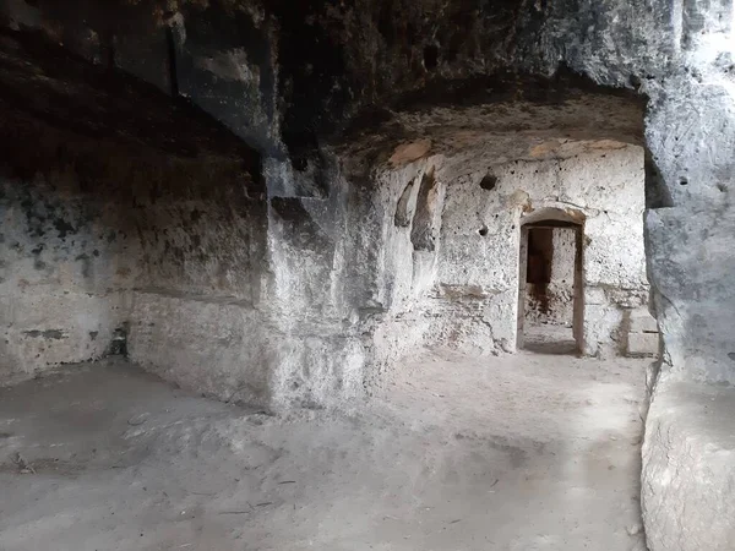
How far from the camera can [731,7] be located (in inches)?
96.5

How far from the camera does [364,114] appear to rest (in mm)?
3096

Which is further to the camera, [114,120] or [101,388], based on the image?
[101,388]

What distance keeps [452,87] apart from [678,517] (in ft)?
6.56

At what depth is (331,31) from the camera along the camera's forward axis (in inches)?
120

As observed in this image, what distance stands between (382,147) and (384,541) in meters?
2.18

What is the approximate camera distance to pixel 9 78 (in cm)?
323

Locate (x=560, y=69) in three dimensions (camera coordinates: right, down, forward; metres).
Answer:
(0.85, -0.91, 2.55)

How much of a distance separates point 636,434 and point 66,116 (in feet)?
13.3

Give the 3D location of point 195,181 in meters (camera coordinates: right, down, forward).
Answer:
(-1.16, -0.63, 3.90)

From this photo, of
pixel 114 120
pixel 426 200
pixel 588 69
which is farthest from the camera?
pixel 426 200

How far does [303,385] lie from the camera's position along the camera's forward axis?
3.76 meters

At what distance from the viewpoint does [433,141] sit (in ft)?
12.1

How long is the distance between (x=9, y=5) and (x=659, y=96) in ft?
9.73

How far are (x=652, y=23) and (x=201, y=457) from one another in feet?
10.1

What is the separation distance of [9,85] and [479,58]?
8.76 feet

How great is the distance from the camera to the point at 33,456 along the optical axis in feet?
10.6

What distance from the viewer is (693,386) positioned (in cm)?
243

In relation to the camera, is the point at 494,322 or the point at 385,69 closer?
the point at 385,69

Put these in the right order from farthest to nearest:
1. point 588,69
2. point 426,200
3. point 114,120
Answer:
point 426,200
point 114,120
point 588,69

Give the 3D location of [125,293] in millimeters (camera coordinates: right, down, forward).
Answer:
(-1987, 146, 4762)

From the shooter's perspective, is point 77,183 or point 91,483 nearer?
point 91,483

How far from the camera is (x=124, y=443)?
3.40m
